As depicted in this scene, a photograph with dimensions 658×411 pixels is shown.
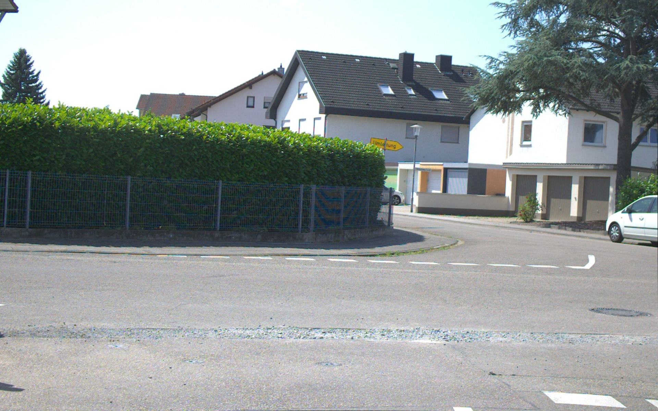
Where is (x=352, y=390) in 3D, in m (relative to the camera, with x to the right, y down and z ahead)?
(0.18, 1.33, 8.31)

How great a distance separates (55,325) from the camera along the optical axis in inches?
424

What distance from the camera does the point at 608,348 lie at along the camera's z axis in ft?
36.9

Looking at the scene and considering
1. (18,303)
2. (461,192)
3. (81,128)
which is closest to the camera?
(18,303)

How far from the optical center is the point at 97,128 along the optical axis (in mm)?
22812

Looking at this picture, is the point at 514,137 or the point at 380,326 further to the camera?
the point at 514,137

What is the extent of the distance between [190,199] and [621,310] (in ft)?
38.9

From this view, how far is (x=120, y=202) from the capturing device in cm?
2331

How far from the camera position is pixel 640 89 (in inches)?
1829

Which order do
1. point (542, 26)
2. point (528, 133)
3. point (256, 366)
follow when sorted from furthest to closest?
point (528, 133) → point (542, 26) → point (256, 366)

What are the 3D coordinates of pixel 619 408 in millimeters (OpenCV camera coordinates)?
(2062, 1452, 8269)

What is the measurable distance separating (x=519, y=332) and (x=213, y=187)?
1349 cm

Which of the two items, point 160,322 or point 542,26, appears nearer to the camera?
point 160,322

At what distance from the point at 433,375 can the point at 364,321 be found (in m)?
3.02

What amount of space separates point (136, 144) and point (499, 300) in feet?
35.8

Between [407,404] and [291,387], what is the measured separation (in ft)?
2.89

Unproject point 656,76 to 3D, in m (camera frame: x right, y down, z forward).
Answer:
(11.81, -4.45, 42.03)

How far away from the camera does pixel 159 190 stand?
23785 millimetres

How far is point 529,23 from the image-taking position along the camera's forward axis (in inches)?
1912

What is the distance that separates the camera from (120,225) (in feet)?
76.8

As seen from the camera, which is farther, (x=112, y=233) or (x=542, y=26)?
(x=542, y=26)

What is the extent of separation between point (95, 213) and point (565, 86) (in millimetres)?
29101

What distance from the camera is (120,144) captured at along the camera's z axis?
2319 cm
